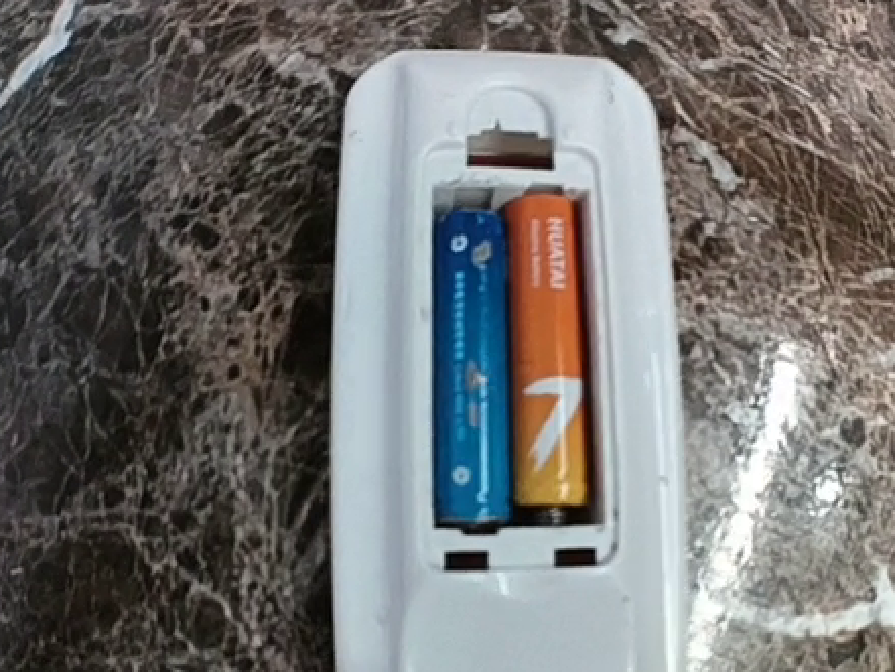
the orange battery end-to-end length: 0.04 m
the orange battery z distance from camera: 0.09 m
